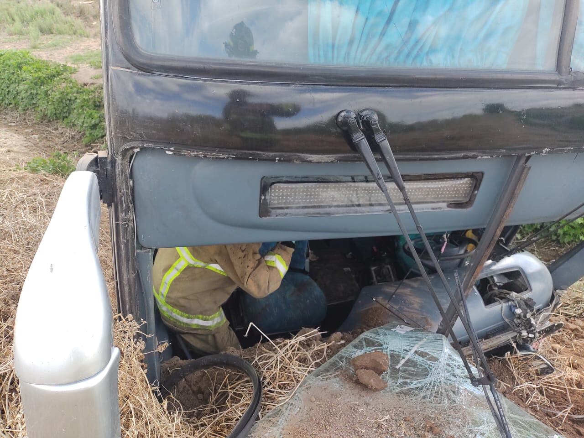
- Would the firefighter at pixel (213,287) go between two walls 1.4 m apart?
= Yes
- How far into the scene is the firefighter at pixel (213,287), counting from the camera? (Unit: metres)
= 3.16
